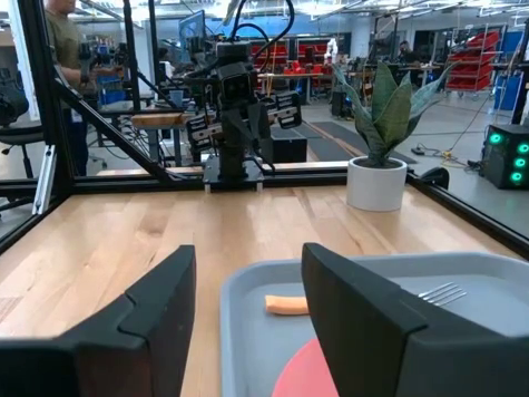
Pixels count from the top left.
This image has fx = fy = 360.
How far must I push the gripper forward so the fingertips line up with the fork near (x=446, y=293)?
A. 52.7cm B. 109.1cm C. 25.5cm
C. 25.5cm
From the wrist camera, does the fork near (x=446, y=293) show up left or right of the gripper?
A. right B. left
A. right
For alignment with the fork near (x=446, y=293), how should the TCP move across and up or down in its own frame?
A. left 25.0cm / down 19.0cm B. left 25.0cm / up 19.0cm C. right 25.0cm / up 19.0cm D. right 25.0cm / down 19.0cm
D. right 25.0cm / down 19.0cm
